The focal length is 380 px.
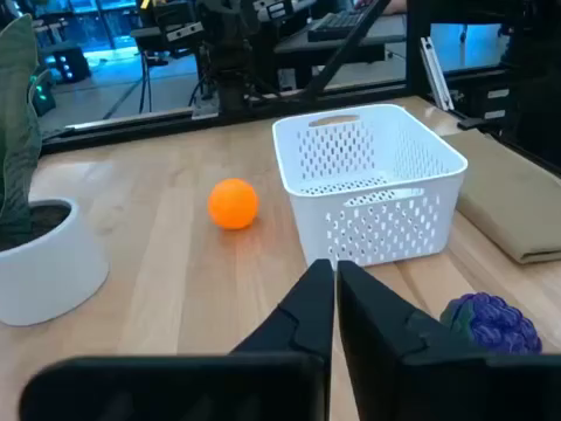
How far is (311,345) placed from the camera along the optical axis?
0.199 feet

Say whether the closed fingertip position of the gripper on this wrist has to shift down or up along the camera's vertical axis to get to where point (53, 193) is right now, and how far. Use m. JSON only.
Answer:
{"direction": "up", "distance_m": 0.044}

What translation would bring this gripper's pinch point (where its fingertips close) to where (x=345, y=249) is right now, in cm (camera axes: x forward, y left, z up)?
(20.5, -3.8, -1.3)

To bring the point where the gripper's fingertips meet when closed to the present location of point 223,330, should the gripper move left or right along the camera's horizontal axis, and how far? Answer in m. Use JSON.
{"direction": "left", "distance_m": 0.060}

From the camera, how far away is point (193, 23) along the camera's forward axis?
20.60 inches

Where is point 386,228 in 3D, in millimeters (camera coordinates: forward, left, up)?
(303, -86, -15)

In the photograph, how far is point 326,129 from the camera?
446 mm

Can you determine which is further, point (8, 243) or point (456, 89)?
point (456, 89)

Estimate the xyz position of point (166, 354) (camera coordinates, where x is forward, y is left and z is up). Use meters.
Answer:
(0.286, 0.085, -0.108)

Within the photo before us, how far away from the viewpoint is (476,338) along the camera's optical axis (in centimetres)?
21.0

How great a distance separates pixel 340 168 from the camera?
0.464m

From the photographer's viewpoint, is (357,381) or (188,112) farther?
(188,112)

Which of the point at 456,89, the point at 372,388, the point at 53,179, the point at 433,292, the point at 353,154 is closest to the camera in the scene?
the point at 372,388

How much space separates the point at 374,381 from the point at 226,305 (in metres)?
0.260

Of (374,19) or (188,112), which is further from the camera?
(188,112)

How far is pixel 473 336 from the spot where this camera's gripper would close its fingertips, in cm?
14.9

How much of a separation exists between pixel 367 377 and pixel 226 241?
33.2cm

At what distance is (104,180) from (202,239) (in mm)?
254

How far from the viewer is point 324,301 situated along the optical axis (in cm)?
7.8

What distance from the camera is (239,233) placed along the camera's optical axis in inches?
16.07

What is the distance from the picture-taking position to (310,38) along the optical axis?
1044mm

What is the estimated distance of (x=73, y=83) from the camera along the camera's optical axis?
393.4cm

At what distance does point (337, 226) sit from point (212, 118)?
18.78 inches

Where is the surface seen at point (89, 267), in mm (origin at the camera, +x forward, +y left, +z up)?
(356, 175, -52)

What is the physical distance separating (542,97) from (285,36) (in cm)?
70.2

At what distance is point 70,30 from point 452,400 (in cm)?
463.9

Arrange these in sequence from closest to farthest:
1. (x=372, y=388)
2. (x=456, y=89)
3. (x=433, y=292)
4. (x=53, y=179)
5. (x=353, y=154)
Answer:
(x=372, y=388) < (x=433, y=292) < (x=353, y=154) < (x=53, y=179) < (x=456, y=89)
